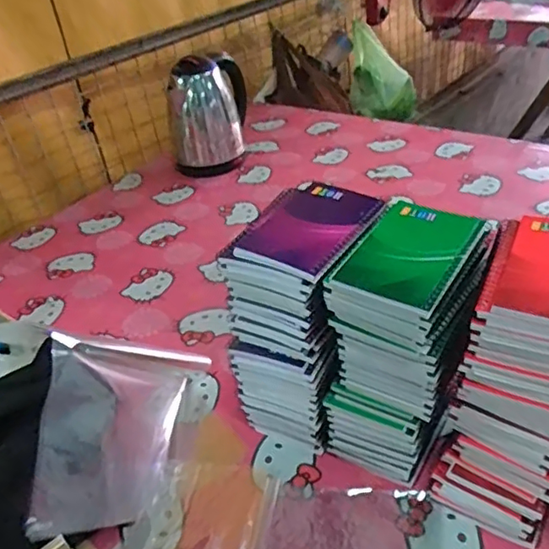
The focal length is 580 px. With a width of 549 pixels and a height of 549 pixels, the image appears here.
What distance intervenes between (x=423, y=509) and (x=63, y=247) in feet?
2.560

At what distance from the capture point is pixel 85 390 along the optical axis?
1.703 ft

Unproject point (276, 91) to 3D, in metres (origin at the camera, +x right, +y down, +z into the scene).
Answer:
(0.006, -0.491, 1.551)

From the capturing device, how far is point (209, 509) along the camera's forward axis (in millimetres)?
554

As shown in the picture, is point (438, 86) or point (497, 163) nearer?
point (497, 163)

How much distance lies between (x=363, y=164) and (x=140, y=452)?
778 millimetres

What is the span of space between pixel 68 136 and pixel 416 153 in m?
0.717

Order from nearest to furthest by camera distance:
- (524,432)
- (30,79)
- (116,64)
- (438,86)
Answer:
(524,432)
(30,79)
(116,64)
(438,86)

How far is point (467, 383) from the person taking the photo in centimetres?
44.9

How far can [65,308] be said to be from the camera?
0.886 metres

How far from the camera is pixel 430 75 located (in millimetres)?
2449

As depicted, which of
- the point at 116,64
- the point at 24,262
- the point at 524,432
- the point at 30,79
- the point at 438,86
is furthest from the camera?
the point at 438,86

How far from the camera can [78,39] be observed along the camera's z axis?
3.914ft

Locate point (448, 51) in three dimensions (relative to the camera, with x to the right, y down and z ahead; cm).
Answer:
(76.7, -98.7, 255.1)

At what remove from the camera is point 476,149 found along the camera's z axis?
117.3 centimetres

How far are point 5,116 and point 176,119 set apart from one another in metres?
0.317

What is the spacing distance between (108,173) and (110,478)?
893 millimetres

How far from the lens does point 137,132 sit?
1.332 m

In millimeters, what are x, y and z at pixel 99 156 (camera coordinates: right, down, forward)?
(-386, -260, 1273)

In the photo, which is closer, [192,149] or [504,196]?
[504,196]

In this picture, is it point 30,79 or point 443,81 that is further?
point 443,81

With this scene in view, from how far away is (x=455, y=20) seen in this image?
176.5 centimetres

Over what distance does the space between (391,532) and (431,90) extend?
7.585 feet
